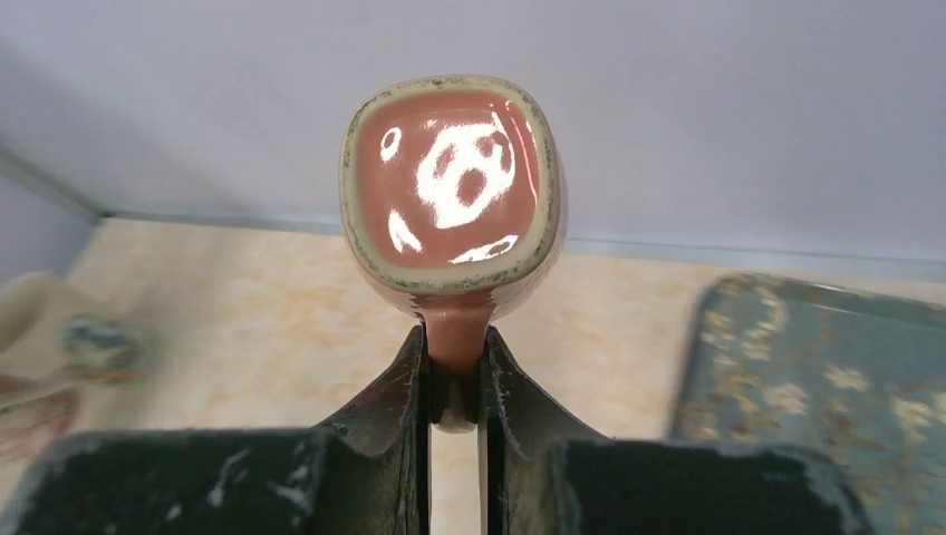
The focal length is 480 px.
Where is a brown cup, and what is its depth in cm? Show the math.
Pixel: (451, 181)
Edges: (373, 285), (564, 192)
Size in the image = √((564 - 373)² + (285 - 192)²) = 212 px
Actual size ≈ 4.3 cm
Depth = focal length · actual size / size in the image = 480 · 4.3 / 212 = 9.7 cm
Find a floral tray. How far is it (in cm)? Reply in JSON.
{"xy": [816, 370], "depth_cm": 36.0}
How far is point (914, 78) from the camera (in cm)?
26.7
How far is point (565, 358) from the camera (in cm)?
42.4
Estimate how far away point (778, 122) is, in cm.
31.2
